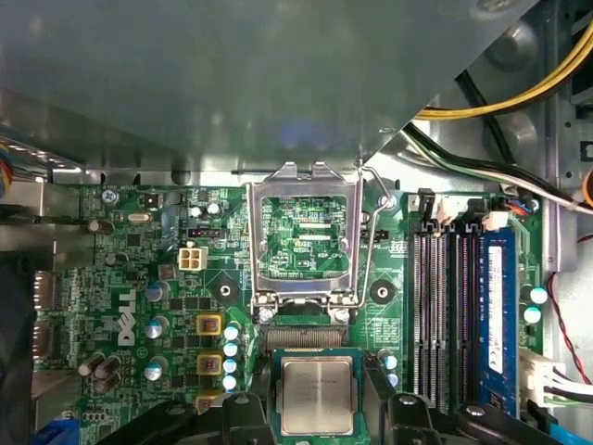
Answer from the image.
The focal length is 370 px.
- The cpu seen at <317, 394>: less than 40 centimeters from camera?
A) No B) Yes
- B) Yes
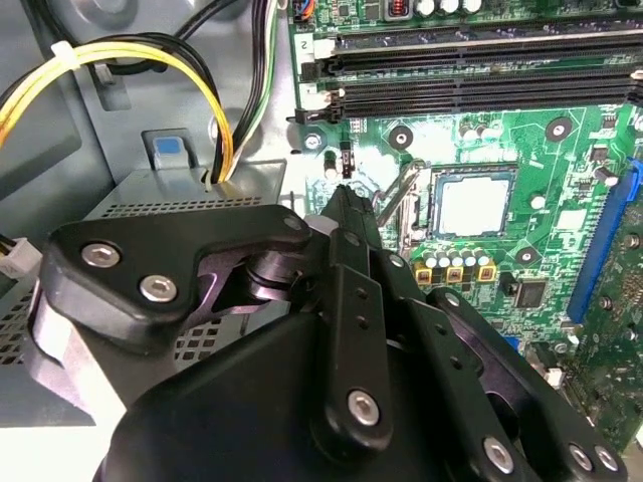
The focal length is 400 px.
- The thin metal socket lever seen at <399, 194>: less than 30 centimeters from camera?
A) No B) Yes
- B) Yes
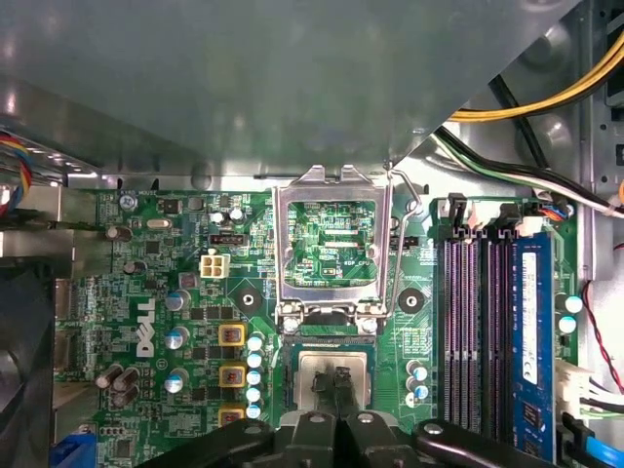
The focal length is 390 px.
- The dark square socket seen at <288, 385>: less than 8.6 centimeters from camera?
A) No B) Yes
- A) No
